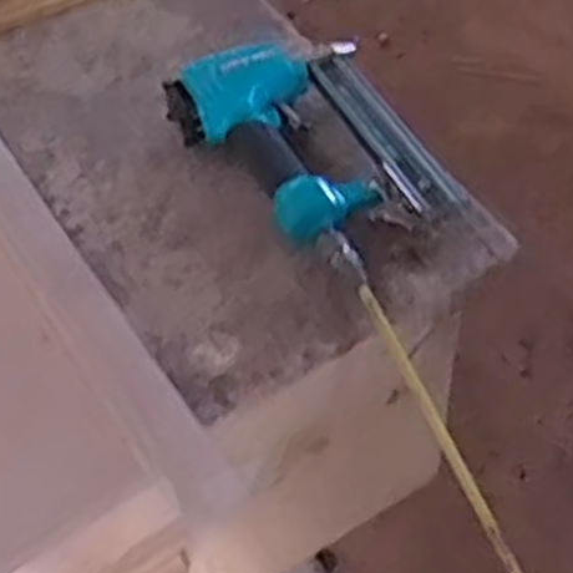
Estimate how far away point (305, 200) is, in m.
0.786
